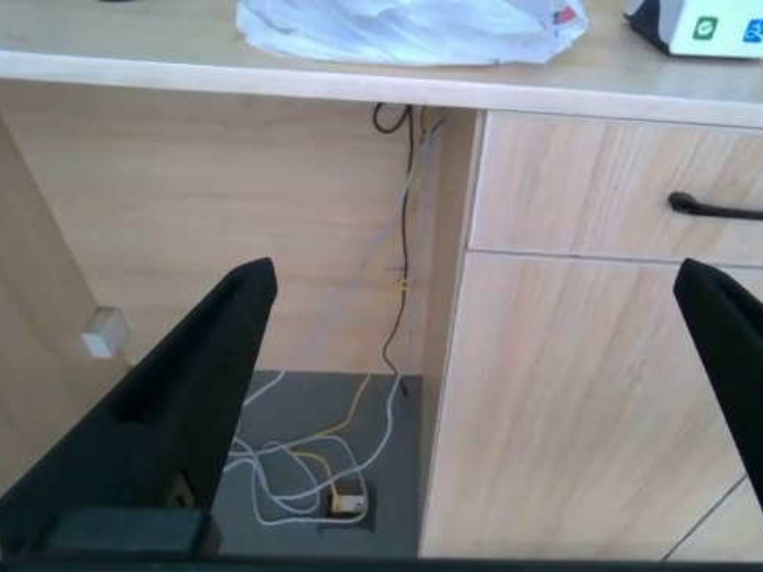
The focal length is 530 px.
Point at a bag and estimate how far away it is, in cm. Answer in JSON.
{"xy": [407, 32], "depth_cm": 33.7}
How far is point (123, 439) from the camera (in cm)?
7.7
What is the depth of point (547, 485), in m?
0.729
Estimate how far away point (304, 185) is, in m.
0.952
